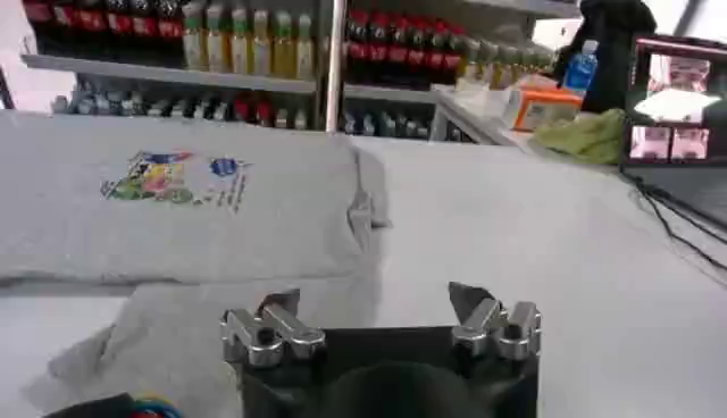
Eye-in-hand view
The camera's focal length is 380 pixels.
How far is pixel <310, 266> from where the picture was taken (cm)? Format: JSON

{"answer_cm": 34.1}

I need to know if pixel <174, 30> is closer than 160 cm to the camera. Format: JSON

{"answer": true}

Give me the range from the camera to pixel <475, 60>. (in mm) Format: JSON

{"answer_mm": 1413}

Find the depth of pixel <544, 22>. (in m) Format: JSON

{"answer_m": 1.711}

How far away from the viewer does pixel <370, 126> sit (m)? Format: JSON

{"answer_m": 1.485}

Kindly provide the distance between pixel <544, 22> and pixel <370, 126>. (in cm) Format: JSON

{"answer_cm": 99.0}

